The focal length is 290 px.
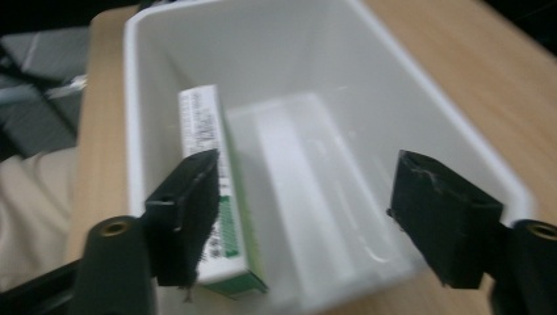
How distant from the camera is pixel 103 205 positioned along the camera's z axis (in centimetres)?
27.1

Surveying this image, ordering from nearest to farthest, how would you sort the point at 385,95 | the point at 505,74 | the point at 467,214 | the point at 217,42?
the point at 467,214 → the point at 385,95 → the point at 217,42 → the point at 505,74

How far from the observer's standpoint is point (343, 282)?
0.755 ft

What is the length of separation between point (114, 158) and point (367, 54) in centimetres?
26.7

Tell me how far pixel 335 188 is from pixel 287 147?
0.067 m

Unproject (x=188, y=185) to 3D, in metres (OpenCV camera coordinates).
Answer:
(-0.023, 0.007, 0.074)

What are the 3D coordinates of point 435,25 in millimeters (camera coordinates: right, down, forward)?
(235, -196, 422)

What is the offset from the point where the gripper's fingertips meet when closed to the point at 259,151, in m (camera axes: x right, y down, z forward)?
(-0.028, -0.012, 0.189)

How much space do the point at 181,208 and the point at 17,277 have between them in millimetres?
313

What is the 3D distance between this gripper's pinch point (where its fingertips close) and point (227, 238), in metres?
0.059

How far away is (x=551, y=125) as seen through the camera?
12.41 inches

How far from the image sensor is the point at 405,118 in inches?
7.73

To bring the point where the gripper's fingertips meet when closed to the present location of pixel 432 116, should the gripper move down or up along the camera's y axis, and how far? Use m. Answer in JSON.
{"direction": "up", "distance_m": 0.031}

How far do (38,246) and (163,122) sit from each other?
209 mm

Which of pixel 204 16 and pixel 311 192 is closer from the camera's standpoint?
pixel 204 16

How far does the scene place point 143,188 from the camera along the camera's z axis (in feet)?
0.504

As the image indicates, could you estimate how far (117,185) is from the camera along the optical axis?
282 millimetres

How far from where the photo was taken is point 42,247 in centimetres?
29.3

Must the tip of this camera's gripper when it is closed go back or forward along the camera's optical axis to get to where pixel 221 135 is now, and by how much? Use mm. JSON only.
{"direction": "forward", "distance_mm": 78}

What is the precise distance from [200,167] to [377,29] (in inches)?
7.07

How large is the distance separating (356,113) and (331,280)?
0.147 meters

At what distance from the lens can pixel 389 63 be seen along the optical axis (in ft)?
0.645

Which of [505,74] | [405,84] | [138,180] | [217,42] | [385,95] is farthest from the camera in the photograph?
[505,74]

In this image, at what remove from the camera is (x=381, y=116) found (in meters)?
0.225

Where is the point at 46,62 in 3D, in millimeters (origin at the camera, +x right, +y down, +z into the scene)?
(-946, -388, 1158)

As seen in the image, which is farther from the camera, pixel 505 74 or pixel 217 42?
pixel 505 74

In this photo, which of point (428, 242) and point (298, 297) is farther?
point (298, 297)
